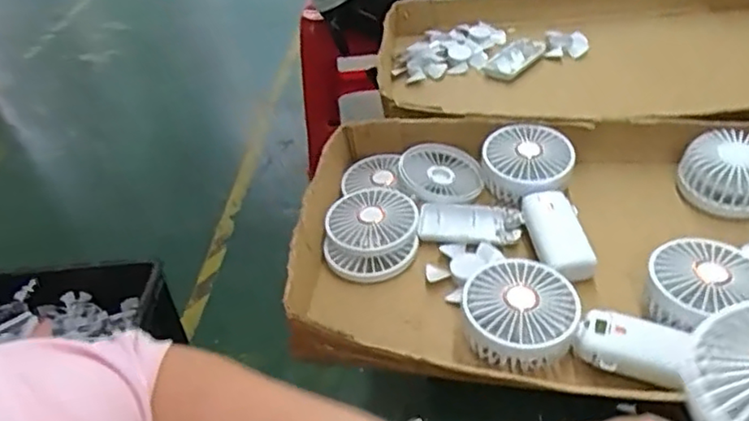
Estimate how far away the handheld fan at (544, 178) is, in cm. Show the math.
Edge pixels: (540, 124), (571, 281)
True span ≈ 15.1 cm
Span in the image = √((571 - 540)² + (281 - 124)²) = 160 px
Focal length ≈ 640 px
Distance from the camera = focal length · true span / span in the image = 640 · 15.1 / 160 = 60.4 cm
